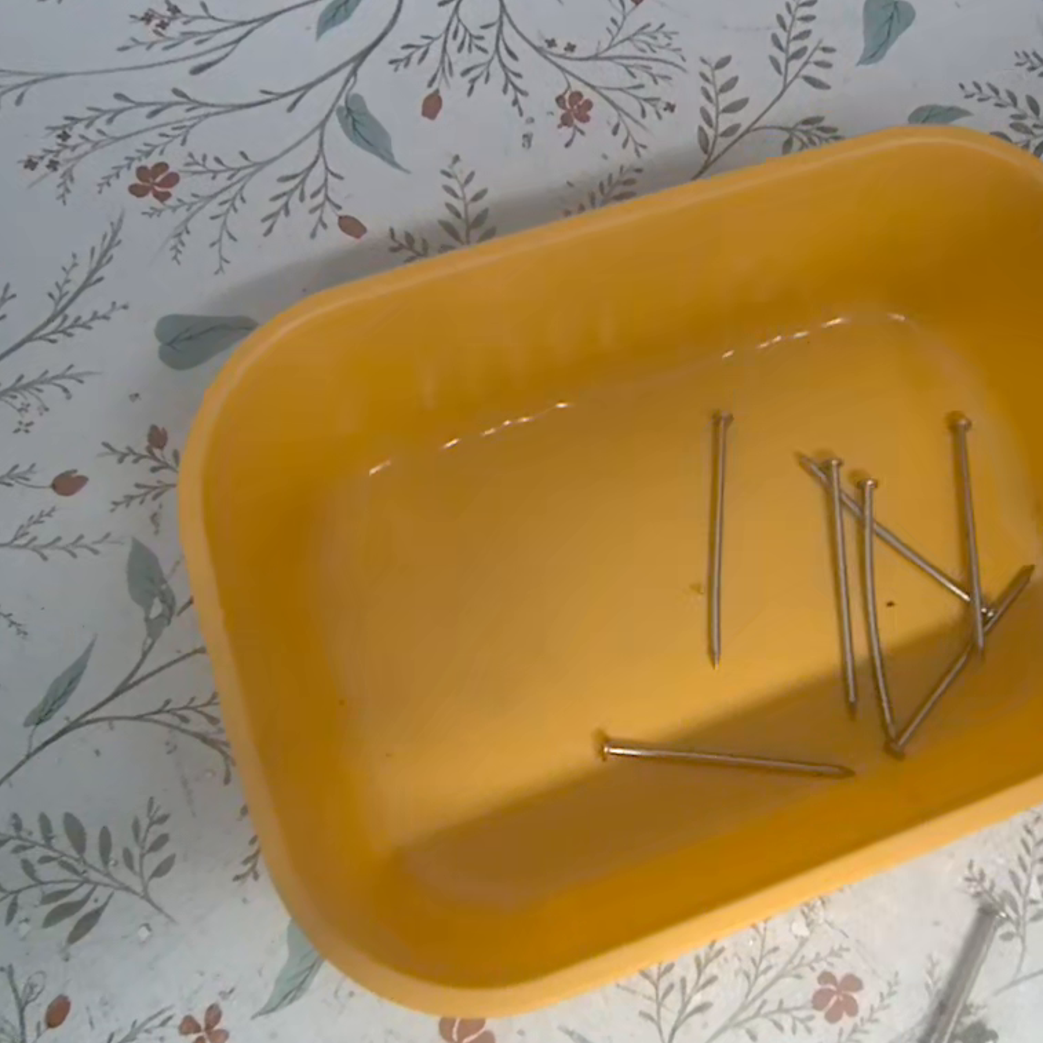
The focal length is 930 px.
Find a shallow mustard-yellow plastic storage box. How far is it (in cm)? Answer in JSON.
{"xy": [445, 455], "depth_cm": 28.0}
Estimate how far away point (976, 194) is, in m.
0.255
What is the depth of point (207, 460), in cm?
21.2
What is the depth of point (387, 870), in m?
0.251
